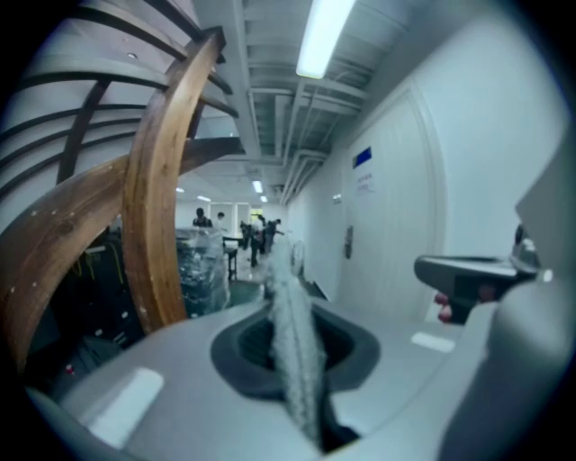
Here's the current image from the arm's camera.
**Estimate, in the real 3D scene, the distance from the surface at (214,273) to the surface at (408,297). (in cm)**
about 138.8 cm

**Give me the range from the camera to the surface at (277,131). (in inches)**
about 58.0 in

